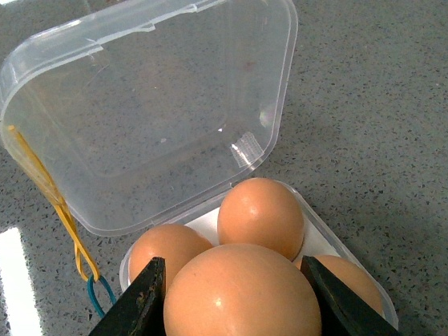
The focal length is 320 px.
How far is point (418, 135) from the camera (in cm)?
22.8
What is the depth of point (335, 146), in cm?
23.3
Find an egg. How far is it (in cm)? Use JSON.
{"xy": [243, 314], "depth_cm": 6.8}
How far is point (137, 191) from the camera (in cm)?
23.0
